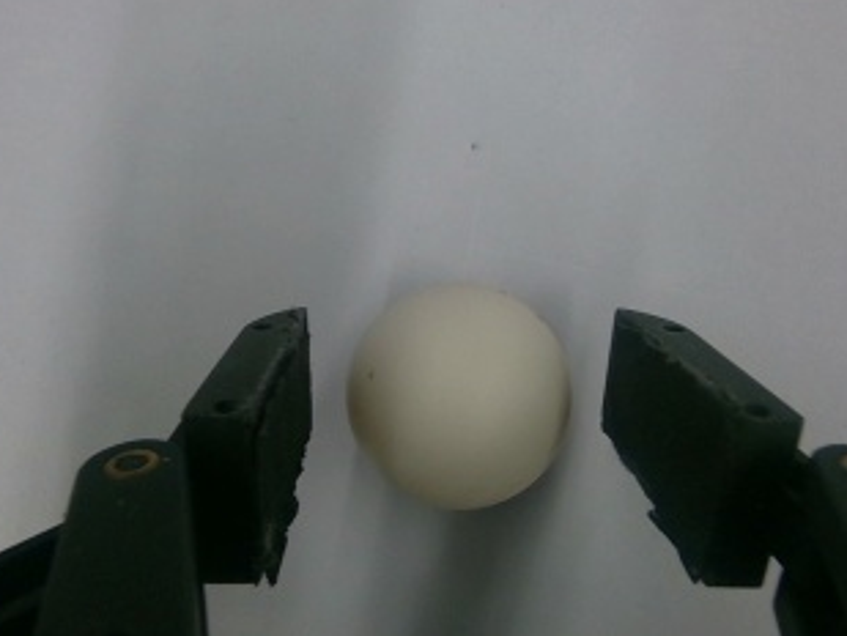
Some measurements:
In the real world, how wide is the white ball at <459, 396> (m)?
About 0.036 metres.
Depth of the white ball at <459, 396> from the viewer (m)?
About 0.089 metres.
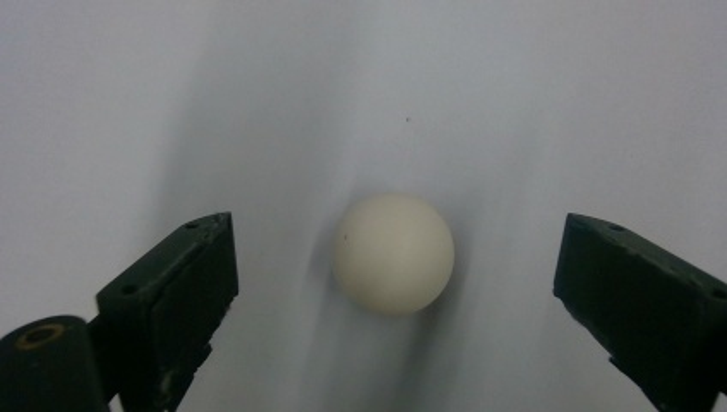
In the real world, how wide is the ball at <391, 253> (m)?
About 0.037 metres.
Depth of the ball at <391, 253> from the viewer (m)?
About 0.104 metres.
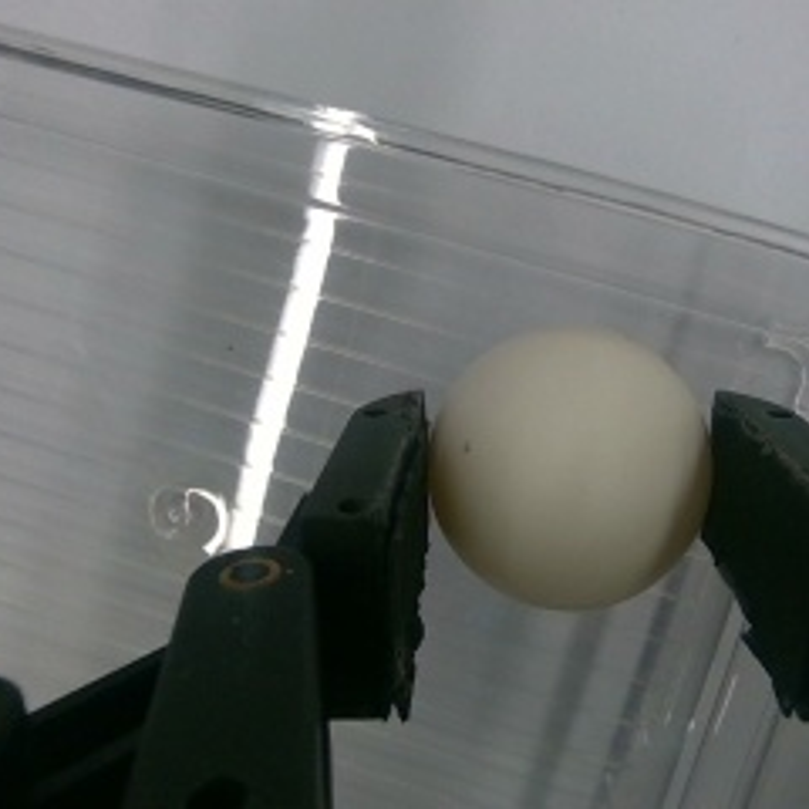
In the real world, how wide is the smooth white ball at <571, 466> (m)?
About 0.036 metres.
Depth of the smooth white ball at <571, 466> from the viewer (m)?
About 0.088 metres.
